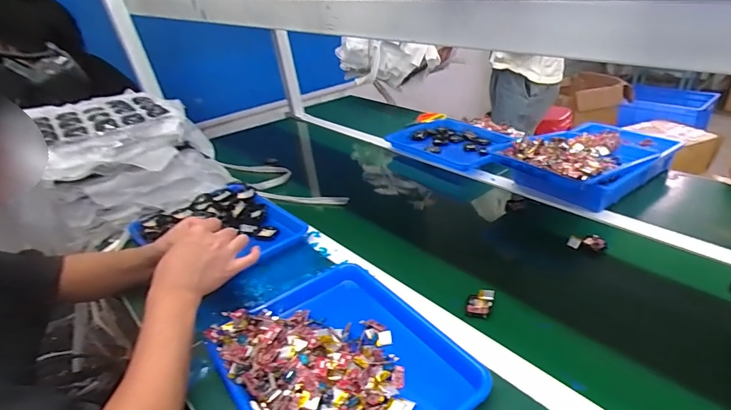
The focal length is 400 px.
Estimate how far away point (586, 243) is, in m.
0.73
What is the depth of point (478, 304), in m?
0.61
